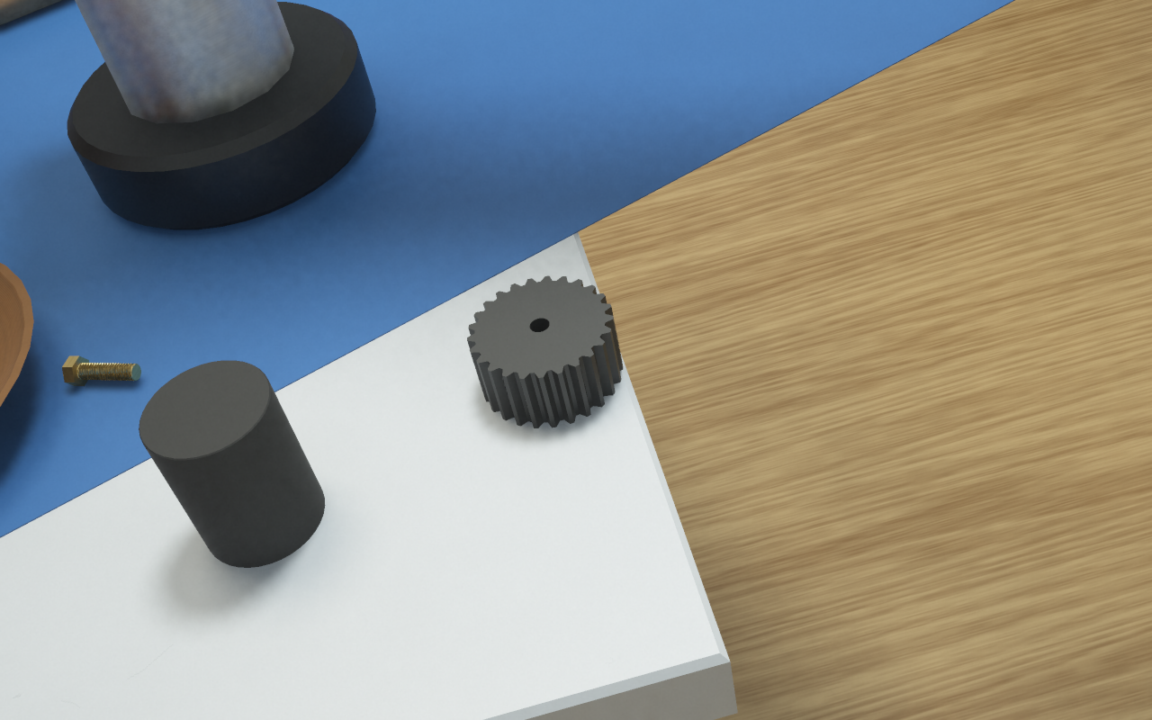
Operator: If I'm looking through this camera, how far away is the cylinder seen at x=233, y=463? Tell me briefly.
Robot: 12.7 inches.
Operator: If I'm looking through this camera, how far away is pixel x=240, y=500? Tell me briefly.
Robot: 13.0 inches.
Operator: If I'm looking through this camera, how far away is the bolt seen at x=87, y=371? Tell me briefly.
Robot: 16.3 inches.
Operator: If I'm looking through this camera, how far away is pixel x=1042, y=580? Tell me briefly.
Robot: 41.1 inches.
